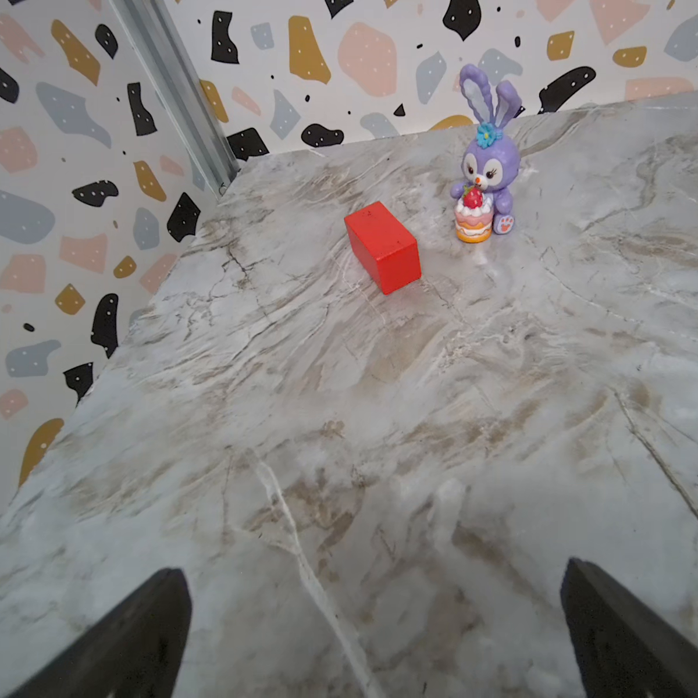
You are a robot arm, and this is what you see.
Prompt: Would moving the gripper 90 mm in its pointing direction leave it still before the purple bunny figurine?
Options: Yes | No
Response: Yes

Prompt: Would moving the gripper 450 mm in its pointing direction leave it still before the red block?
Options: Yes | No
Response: No

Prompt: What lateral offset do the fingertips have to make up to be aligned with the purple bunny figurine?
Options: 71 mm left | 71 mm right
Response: 71 mm right

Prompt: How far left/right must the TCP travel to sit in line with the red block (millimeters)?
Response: 5 mm right

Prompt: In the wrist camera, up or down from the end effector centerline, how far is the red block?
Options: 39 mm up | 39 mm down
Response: 39 mm up

